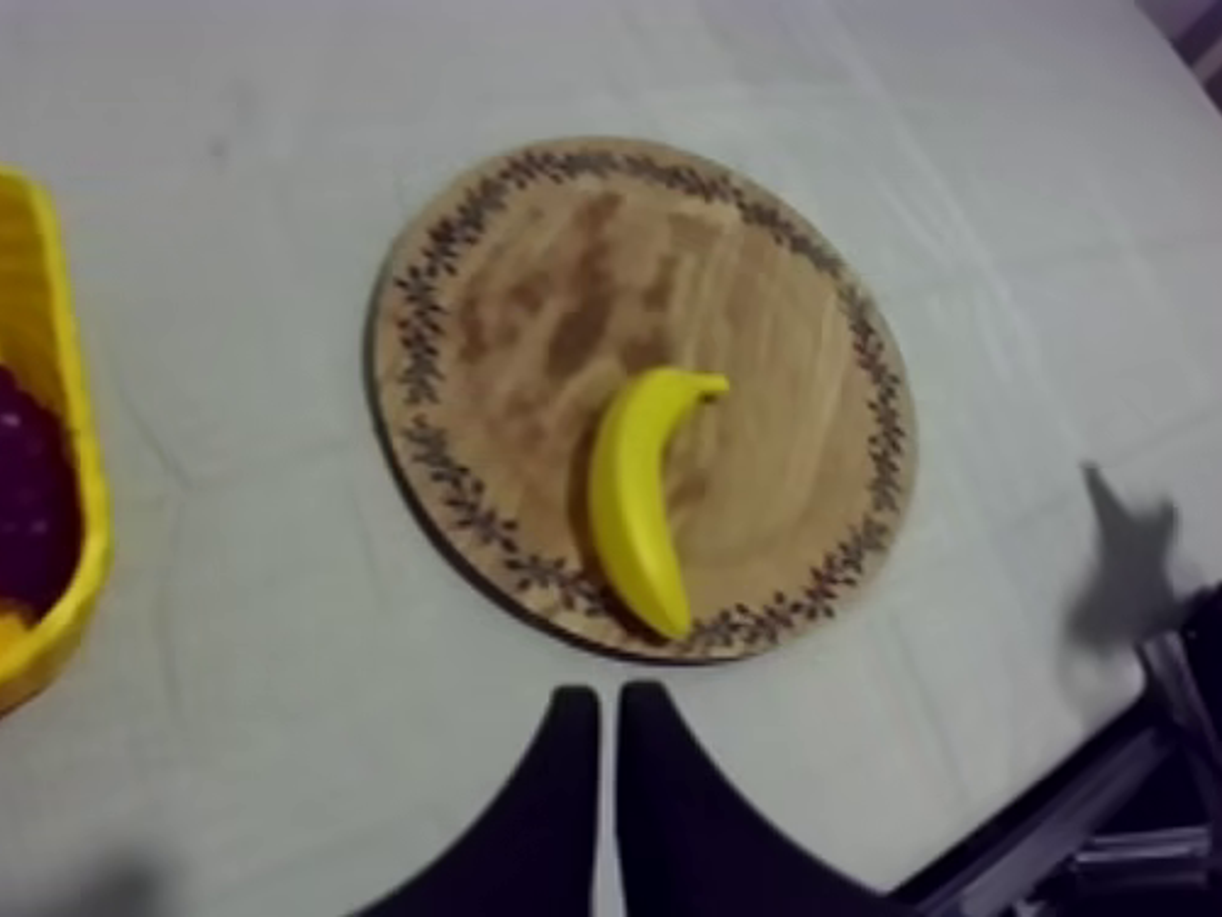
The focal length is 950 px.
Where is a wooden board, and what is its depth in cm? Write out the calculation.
Pixel: (601, 259)
Endpoints: (439, 200), (843, 604)
Apparent size = √((843 − 439)² + (604 − 200)²) = 571 px
True size ≈ 31.6 cm
Depth = focal length × true size ÷ apparent size = 950 × 31.6 ÷ 571 = 52.6 cm
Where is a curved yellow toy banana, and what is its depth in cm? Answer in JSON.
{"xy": [659, 396], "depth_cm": 48.4}
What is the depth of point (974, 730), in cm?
48.4
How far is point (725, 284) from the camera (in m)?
0.56
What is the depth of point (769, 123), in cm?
63.7
